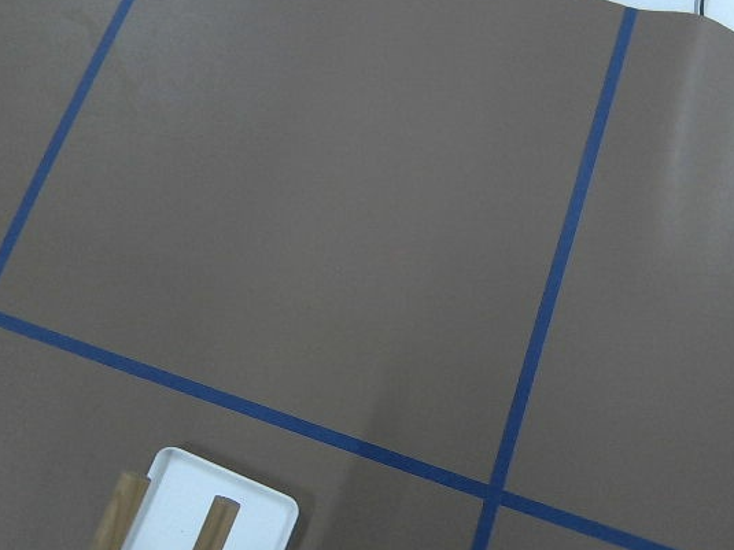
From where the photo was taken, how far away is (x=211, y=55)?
0.527 m

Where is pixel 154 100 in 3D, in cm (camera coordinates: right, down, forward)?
(-17.1, -14.0, 52.0)

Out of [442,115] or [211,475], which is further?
[442,115]

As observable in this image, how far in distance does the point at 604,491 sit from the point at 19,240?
0.467 metres

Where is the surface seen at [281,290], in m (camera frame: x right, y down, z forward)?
(-0.063, 0.011, 0.476)

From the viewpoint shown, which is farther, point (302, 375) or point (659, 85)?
point (659, 85)

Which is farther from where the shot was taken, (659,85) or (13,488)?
(659,85)

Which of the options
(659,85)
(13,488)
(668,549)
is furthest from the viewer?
(659,85)

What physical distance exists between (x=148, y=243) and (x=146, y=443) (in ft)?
0.485

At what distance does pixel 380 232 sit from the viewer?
481 mm

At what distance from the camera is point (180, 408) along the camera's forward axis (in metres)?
0.461

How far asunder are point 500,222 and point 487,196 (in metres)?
0.023

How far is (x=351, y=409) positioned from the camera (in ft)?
1.482

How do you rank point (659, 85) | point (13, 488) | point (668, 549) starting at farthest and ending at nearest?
1. point (659, 85)
2. point (13, 488)
3. point (668, 549)

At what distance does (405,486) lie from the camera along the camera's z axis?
0.437 meters

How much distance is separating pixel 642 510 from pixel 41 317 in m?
0.450

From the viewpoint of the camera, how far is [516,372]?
1.474ft

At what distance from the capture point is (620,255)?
464 mm

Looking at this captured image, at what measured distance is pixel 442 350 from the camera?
0.457 m

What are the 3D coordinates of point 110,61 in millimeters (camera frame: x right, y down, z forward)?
(-210, -175, 532)

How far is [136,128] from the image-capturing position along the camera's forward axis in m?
0.516

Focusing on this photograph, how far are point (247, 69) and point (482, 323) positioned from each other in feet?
0.908
